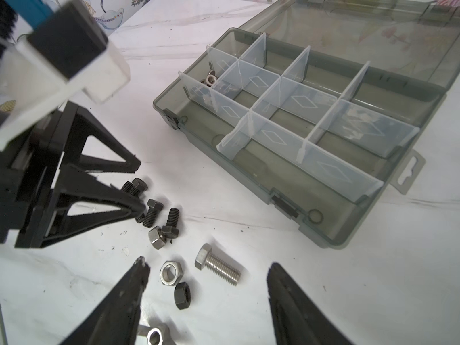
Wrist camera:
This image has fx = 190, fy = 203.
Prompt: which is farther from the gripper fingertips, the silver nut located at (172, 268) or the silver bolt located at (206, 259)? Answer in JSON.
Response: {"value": "silver nut"}

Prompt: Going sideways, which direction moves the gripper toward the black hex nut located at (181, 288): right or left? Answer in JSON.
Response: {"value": "left"}

